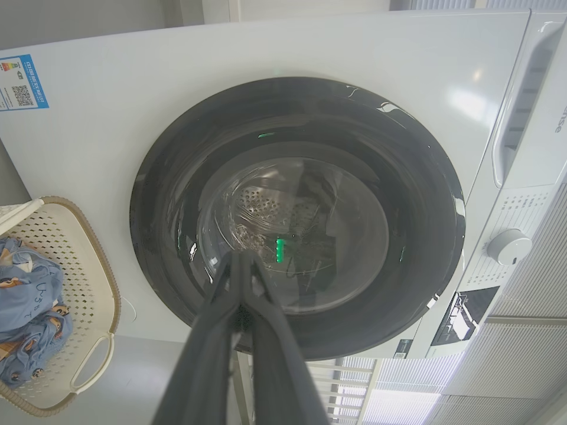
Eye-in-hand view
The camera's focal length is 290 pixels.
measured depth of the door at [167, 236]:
0.41 m
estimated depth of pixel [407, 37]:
0.31 m
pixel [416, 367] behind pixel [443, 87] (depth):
1.59 m
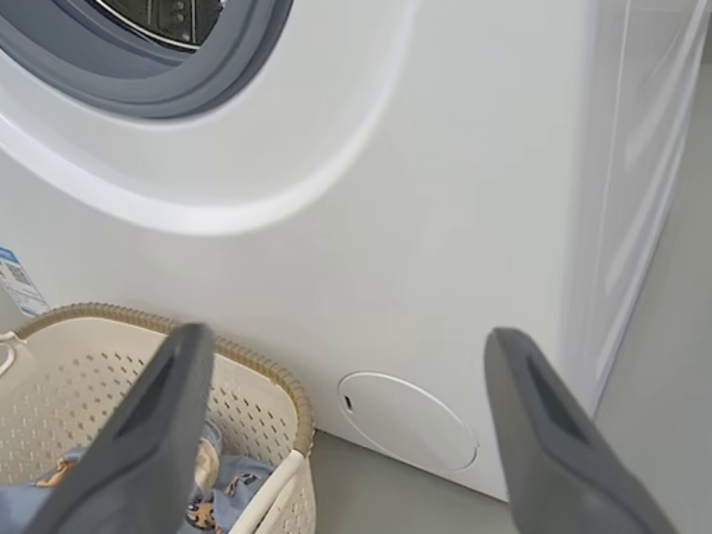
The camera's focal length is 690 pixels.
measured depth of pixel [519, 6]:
0.25 m
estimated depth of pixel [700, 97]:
0.88 m
